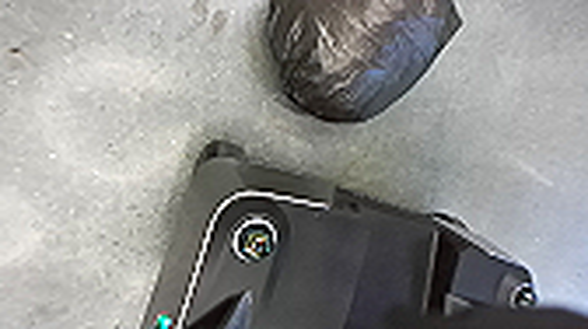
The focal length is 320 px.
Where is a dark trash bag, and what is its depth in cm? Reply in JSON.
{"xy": [355, 47], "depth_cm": 48.4}
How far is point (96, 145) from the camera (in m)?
0.588
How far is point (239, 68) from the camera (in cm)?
62.5
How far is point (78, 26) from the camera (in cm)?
53.0
